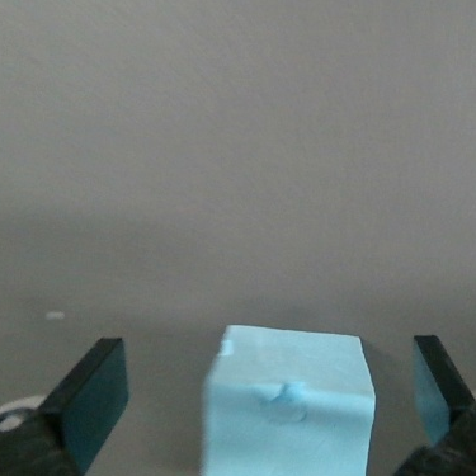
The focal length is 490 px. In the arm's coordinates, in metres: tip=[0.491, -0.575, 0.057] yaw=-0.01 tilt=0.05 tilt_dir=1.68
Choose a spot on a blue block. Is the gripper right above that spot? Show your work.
Blue block: pixel (287, 408)
Going straight down, the gripper lands at: (282, 306)
Offset right in the image ≈ 0.004 m
Offset up in the image ≈ -0.024 m
Image right, in the arm's axes = (cos(yaw), sin(yaw)) = (cos(-0.01), sin(-0.01)) = (1.000, -0.010)
Image up, in the arm's axes = (-sin(yaw), cos(yaw)) = (0.010, 1.000)
Move = offset right × image right + offset up × image up = 0.004 × (1.000, -0.010) + (-0.024) × (0.010, 1.000) = (0.004, -0.024) m
New position = tip + move = (0.491, -0.575) + (0.004, -0.024) = (0.495, -0.599) m
Distance to move = √(0.004² + (-0.024)²) = 0.024 m
Lined up (within 0.02 m)? 0.024 ≥ 0.02, so no
